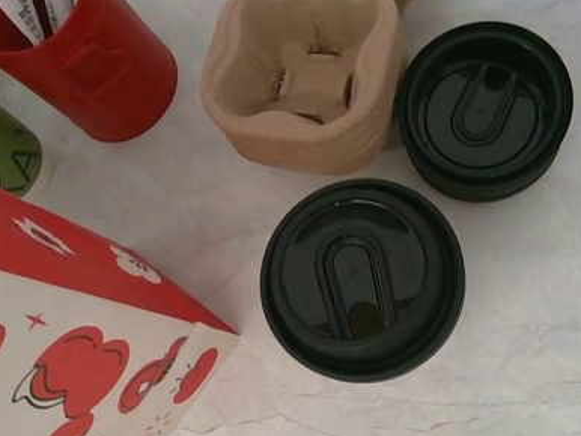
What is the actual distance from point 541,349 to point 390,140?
0.16 m

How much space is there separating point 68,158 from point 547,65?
0.34 metres

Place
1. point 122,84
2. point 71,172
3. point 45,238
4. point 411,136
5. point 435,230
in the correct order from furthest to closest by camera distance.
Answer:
point 71,172
point 122,84
point 411,136
point 45,238
point 435,230

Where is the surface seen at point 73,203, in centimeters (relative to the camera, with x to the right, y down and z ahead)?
(-16.4, -1.0, 45.2)

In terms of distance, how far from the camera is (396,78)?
0.33 m

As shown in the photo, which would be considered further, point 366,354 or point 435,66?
point 435,66

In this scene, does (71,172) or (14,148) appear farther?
(71,172)

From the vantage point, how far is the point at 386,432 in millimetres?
332

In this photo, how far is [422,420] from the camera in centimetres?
32.8

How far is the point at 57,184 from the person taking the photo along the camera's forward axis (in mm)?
462

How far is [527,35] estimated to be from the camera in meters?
0.31

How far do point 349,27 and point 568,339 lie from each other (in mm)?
215

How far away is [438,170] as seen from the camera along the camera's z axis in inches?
12.81

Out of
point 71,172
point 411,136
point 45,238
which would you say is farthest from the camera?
point 71,172

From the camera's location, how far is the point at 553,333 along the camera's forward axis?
322 millimetres

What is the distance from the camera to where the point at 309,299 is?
246 millimetres

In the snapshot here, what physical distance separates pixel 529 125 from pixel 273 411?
22.3 cm

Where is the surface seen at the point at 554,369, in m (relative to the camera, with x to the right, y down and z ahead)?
(0.146, 0.083, 0.316)

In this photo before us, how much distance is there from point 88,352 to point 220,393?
13.6 centimetres

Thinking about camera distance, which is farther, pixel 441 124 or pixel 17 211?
pixel 441 124

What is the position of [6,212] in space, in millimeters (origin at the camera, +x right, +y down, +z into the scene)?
(-123, -2, 260)

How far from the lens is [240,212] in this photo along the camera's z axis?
40.6cm

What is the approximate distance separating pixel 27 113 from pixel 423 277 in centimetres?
38.9
